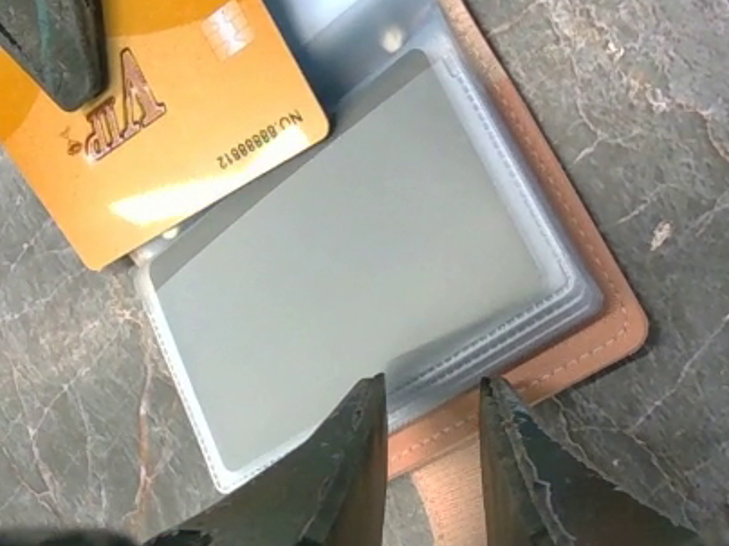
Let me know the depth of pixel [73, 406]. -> around 22.3 centimetres
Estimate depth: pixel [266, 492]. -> around 9.0 centimetres
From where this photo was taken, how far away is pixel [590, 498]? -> around 8.4 centimetres
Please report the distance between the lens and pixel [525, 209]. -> around 13.9 centimetres
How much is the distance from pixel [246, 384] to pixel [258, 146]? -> around 5.1 centimetres
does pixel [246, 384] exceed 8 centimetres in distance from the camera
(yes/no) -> yes
